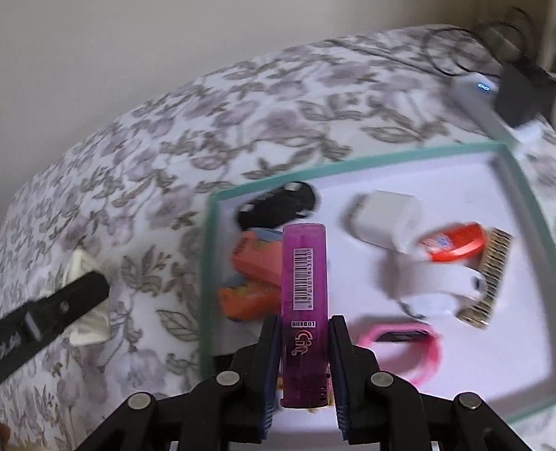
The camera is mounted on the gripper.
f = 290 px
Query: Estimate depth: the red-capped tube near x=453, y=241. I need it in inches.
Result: 8 inches
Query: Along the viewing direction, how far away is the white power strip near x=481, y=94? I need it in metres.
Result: 0.24 metres
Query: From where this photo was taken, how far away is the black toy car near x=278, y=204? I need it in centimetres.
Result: 25 centimetres
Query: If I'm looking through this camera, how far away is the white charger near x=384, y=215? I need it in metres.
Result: 0.21 metres
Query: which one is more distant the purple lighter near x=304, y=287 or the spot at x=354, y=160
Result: the spot at x=354, y=160
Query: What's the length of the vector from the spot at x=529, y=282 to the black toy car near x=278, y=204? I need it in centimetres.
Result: 23 centimetres
